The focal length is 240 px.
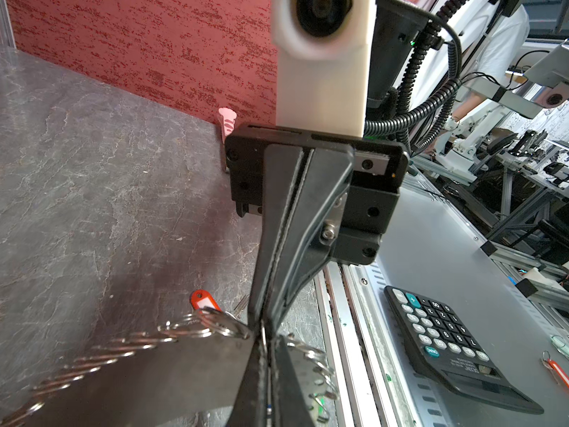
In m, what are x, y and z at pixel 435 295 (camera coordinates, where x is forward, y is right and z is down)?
(0.422, 0.252, 0.129)

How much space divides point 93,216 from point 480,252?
2.659 feet

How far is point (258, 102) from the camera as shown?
62.9cm

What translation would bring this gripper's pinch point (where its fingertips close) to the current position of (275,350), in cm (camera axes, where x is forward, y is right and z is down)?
(-1.0, 0.4, -0.6)

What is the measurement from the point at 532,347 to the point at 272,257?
0.56 meters

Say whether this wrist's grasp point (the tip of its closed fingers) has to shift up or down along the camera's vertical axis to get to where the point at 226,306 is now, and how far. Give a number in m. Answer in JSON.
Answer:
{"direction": "down", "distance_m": 0.043}

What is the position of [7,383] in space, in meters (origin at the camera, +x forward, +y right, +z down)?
(0.150, -0.187, 0.107)

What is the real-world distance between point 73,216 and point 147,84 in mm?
470

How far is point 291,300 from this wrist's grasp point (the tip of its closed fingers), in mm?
21

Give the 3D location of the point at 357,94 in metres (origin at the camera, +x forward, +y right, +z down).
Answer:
(0.118, 0.035, -0.054)

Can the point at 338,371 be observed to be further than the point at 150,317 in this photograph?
Yes

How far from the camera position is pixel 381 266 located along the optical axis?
0.42 meters

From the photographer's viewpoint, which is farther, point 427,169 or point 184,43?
point 427,169

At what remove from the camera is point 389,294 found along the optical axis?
0.35 m

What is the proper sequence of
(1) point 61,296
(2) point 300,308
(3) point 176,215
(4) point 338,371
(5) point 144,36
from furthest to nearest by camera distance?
(5) point 144,36, (3) point 176,215, (2) point 300,308, (4) point 338,371, (1) point 61,296

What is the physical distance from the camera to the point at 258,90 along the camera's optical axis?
0.61 meters

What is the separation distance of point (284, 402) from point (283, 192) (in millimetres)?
71

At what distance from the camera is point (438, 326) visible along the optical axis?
32.8cm

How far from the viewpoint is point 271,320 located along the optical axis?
83mm

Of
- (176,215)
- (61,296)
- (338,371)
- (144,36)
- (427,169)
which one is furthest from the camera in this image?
(427,169)

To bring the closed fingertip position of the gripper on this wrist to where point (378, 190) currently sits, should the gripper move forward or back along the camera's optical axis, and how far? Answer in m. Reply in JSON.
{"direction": "forward", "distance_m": 0.043}

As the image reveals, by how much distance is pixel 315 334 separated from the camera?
0.905ft

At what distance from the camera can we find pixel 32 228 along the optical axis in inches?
8.94

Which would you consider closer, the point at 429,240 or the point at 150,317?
the point at 150,317

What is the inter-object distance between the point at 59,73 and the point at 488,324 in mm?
923

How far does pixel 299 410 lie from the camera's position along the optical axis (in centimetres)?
6.2

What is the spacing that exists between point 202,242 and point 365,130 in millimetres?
233
